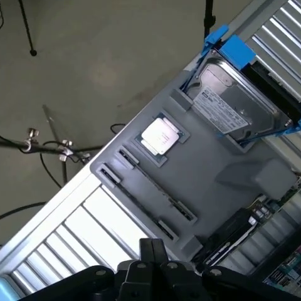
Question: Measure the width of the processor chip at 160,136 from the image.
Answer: 1.7 inches

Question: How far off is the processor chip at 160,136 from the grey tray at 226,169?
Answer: Best guess: 4.1 inches.

